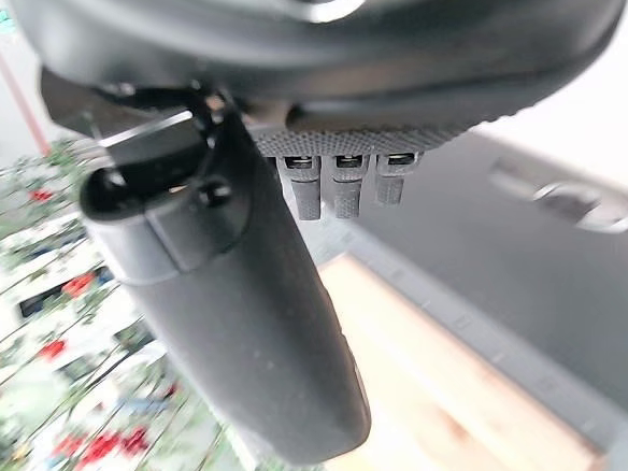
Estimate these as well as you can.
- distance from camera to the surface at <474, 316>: 37 cm
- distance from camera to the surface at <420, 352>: 39 cm
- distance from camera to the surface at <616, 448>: 27 cm
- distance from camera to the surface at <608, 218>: 50 cm
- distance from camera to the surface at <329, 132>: 7 cm
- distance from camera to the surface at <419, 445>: 33 cm
